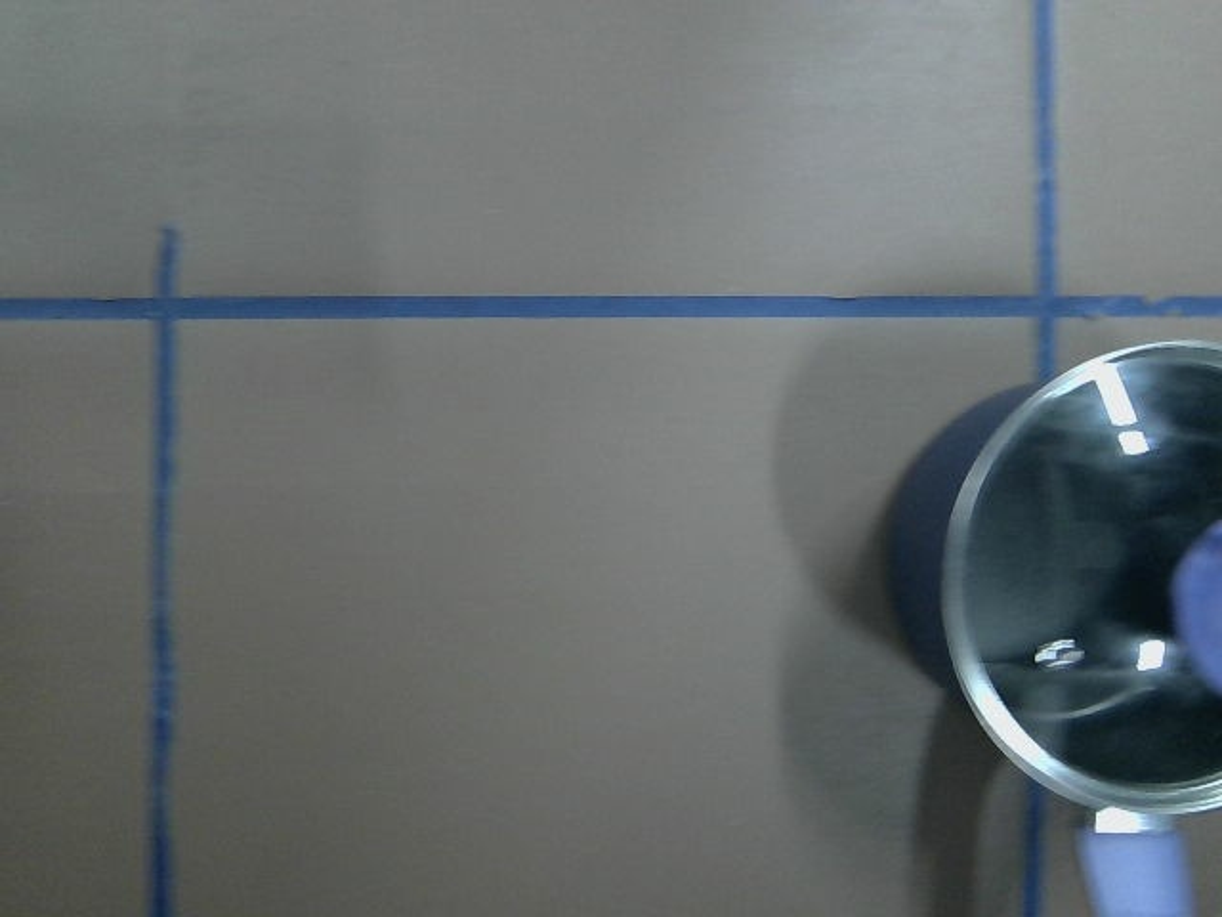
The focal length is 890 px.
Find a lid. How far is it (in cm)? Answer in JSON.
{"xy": [1093, 491], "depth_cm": 40.4}
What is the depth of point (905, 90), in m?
0.409
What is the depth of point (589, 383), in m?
0.404
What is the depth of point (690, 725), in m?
0.407
